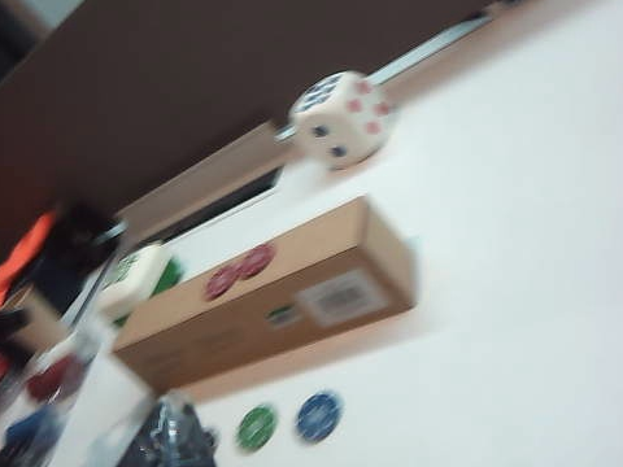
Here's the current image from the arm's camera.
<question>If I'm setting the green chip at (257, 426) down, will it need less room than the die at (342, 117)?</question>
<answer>yes</answer>
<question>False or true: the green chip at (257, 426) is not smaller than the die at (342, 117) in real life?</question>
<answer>false</answer>
